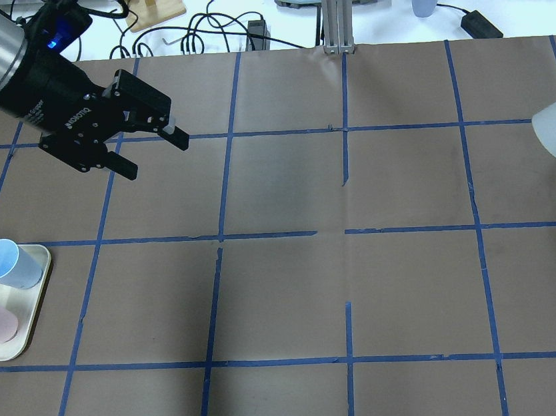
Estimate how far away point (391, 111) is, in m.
0.991
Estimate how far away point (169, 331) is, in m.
0.827
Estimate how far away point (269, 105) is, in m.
1.024
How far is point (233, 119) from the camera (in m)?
1.008
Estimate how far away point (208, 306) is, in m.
0.836
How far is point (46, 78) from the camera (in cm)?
42.0
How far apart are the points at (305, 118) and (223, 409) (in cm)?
59.8
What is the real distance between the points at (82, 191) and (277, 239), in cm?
42.4
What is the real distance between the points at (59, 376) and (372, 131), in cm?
74.1
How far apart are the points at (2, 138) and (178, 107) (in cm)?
39.4
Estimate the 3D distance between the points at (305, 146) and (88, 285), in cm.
49.5
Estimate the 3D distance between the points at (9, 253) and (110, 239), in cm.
17.0
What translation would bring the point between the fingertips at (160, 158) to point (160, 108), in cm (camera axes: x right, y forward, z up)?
3.1, -8.1, 3.6
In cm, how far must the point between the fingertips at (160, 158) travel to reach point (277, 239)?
35.7
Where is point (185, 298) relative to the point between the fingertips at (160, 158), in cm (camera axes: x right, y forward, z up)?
-6.7, 29.7, -20.5
